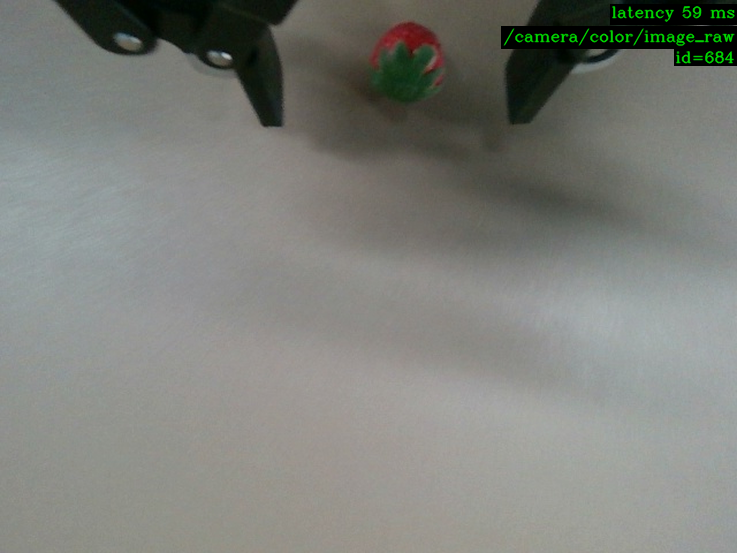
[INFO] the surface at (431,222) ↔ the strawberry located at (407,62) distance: 7 centimeters.
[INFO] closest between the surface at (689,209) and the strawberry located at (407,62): The strawberry located at (407,62).
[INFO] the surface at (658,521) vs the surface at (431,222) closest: The surface at (431,222).
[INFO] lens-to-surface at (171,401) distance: 20 centimeters.
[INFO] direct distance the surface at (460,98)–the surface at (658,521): 26 centimeters.
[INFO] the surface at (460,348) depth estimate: 22 centimeters.
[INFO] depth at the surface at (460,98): 21 centimeters.
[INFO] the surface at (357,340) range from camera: 21 centimeters.
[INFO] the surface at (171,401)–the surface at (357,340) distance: 9 centimeters.
